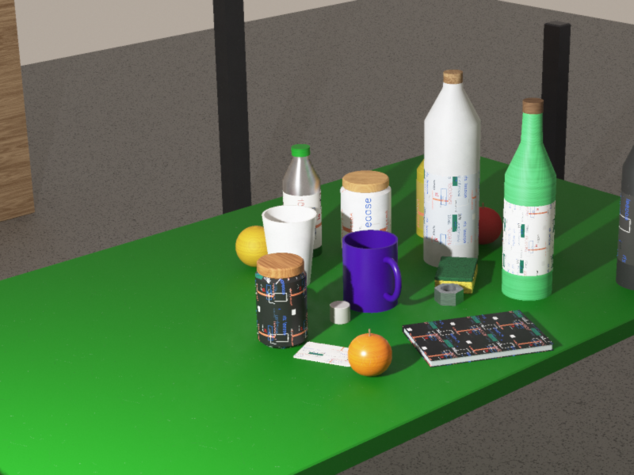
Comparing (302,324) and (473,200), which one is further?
(473,200)

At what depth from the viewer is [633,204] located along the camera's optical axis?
83.21 inches

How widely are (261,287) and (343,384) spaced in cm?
18.8

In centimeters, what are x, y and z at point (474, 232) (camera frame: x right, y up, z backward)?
(25.0, 0.8, -225.0)

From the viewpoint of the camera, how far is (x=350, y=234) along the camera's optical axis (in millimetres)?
2126

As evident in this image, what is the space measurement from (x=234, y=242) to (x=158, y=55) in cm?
459.8

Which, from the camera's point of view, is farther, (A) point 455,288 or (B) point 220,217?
(B) point 220,217

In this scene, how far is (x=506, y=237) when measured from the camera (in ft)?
6.954

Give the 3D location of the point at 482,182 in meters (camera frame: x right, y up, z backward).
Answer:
(0.311, 0.104, -2.656)

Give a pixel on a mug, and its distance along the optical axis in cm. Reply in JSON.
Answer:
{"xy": [371, 271], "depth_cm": 207.4}

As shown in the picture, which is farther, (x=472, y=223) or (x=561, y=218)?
(x=561, y=218)

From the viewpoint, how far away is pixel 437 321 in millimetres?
2037

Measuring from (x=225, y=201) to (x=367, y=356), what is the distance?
2.446 meters

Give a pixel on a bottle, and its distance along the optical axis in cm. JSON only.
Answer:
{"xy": [451, 173], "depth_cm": 219.8}

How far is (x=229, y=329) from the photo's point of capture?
80.78 inches

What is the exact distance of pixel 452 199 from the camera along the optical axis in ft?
7.262

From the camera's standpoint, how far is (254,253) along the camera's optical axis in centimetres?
224.1

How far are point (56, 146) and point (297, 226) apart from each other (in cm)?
346.0

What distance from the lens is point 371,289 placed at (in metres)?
2.084
